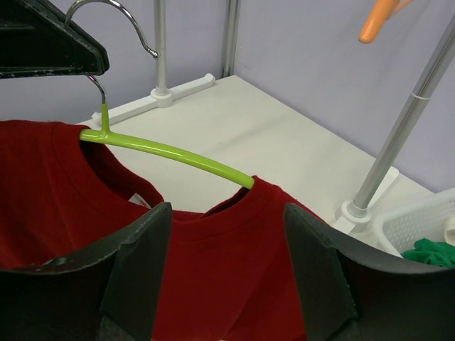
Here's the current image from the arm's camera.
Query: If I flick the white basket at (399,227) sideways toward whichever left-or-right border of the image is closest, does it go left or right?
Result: Right
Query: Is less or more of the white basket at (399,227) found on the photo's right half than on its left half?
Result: More
